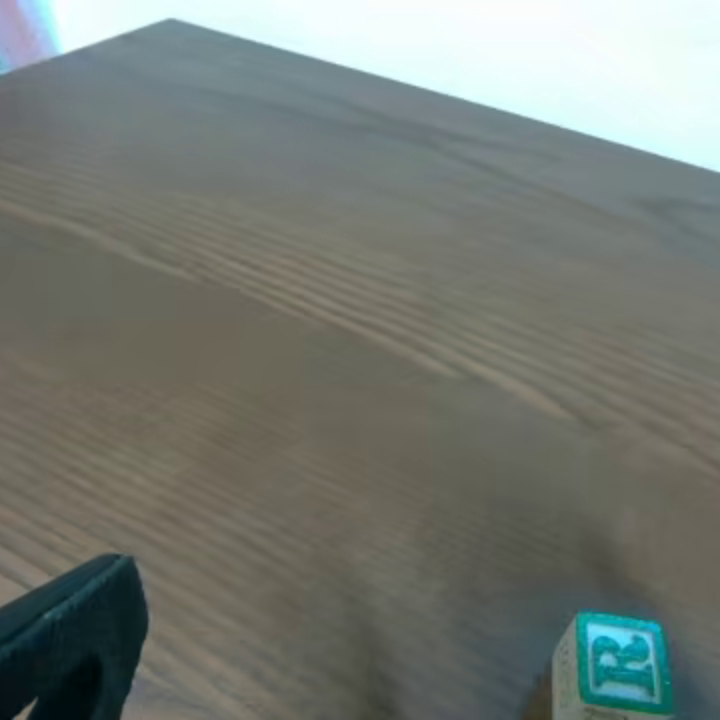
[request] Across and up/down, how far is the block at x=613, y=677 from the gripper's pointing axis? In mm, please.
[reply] right by 55 millimetres and down by 104 millimetres
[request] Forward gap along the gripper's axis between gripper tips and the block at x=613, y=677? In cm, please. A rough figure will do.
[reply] 7 centimetres
